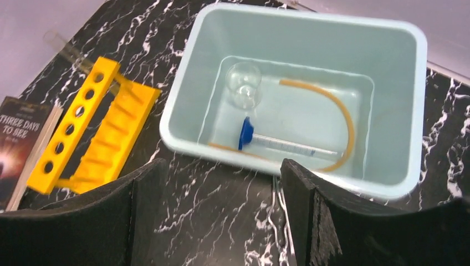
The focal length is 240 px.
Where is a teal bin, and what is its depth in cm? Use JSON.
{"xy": [353, 55], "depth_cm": 34.9}
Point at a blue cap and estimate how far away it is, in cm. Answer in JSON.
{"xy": [247, 127], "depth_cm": 38.2}
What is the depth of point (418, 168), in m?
0.24
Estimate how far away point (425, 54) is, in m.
0.28
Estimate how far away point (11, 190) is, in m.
0.44
